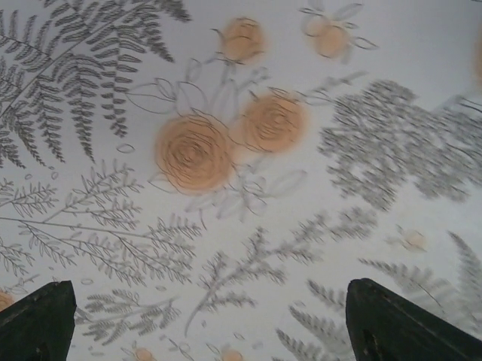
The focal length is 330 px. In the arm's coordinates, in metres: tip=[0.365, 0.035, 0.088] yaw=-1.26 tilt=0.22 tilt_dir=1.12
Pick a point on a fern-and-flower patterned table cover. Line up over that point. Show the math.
Fern-and-flower patterned table cover: at (208, 157)
Spot straight below the gripper: (232, 204)
Error right in the image ≈ -0.012 m
Error up in the image ≈ 0.025 m
Image right, in the arm's axes = (cos(yaw), sin(yaw)) = (cos(-1.26), sin(-1.26)) = (0.306, -0.952)
Image up, in the arm's axes = (-sin(yaw), cos(yaw)) = (0.952, 0.306)
Move = error right × image right + error up × image up = -0.012 × (0.306, -0.952) + 0.025 × (0.952, 0.306) = (0.020, 0.019) m
Goal = tip + move = (0.365, 0.035) + (0.020, 0.019) = (0.385, 0.054) m
Length of the move = √(0.020² + 0.019²) = 0.028 m
Lined up before the move (within 0.02 m)? 0.028 ≥ 0.02, so no
